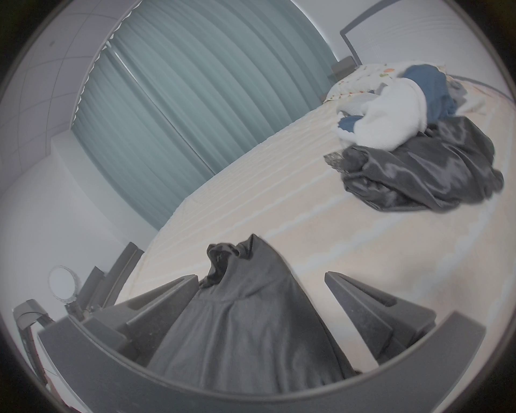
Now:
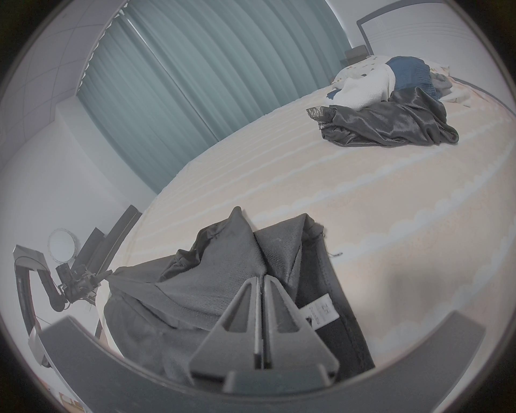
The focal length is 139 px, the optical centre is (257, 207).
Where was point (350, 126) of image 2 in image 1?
[391, 182]
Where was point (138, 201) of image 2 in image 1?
[138, 238]
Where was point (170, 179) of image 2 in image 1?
[169, 214]
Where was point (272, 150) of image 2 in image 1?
[277, 205]
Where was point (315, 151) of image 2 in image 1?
[342, 217]
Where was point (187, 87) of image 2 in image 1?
[179, 121]
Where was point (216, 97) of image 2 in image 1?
[209, 129]
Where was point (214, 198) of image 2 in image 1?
hidden
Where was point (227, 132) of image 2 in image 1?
[223, 165]
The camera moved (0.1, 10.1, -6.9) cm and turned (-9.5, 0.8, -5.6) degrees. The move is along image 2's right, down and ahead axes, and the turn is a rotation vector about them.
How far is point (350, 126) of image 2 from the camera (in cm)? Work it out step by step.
Match in image 1: (391, 182)
Lens distortion: too large to triangulate
Estimated depth ~ 18.3 cm
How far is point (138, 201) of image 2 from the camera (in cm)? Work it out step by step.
Match in image 1: (138, 238)
Lens distortion: too large to triangulate
Estimated depth ~ 189.3 cm
